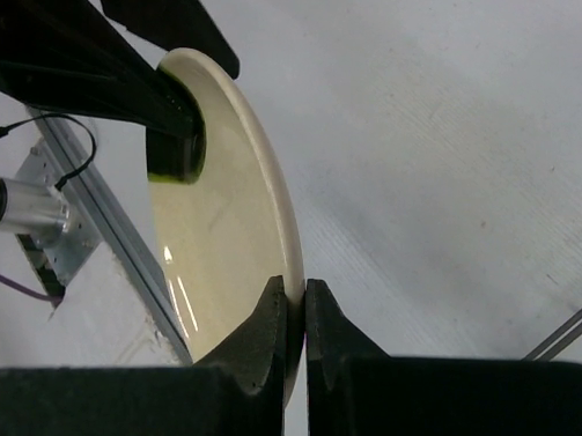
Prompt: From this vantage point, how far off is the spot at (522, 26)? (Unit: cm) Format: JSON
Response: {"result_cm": 35.3}

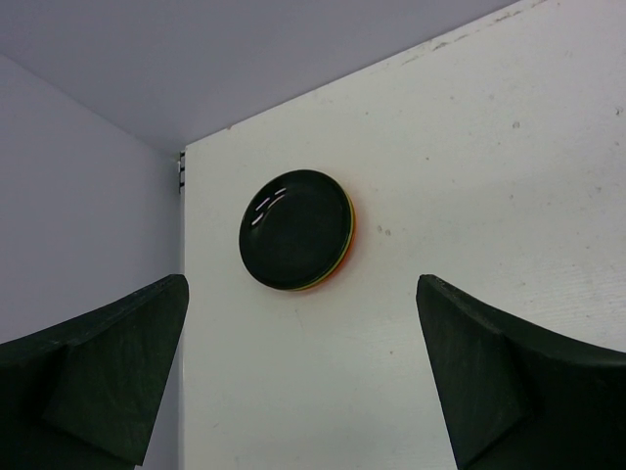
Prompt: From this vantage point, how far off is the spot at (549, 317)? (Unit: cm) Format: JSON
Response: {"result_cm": 34.6}

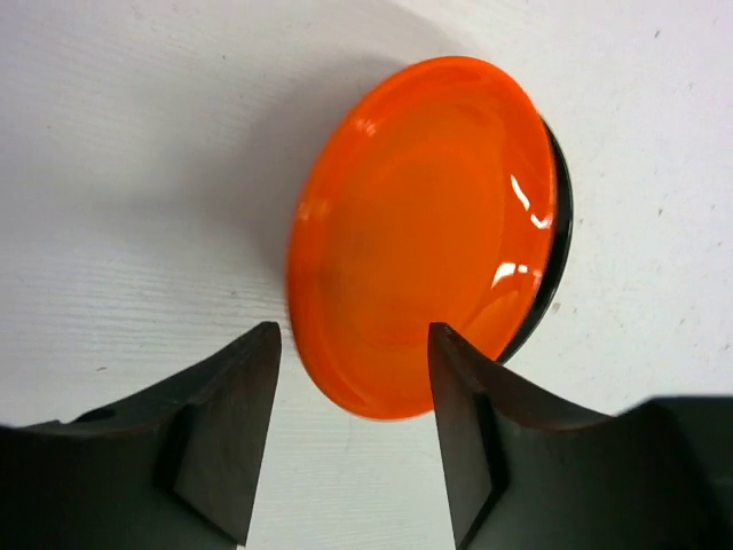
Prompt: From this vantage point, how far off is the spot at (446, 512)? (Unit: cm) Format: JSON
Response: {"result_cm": 31.2}

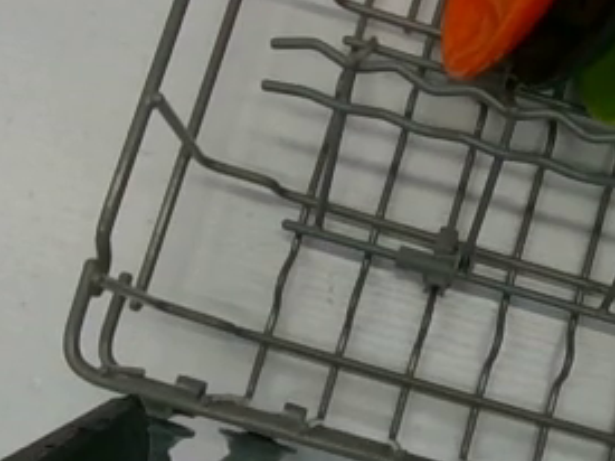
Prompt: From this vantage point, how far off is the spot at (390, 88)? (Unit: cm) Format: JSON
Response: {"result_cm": 36.3}

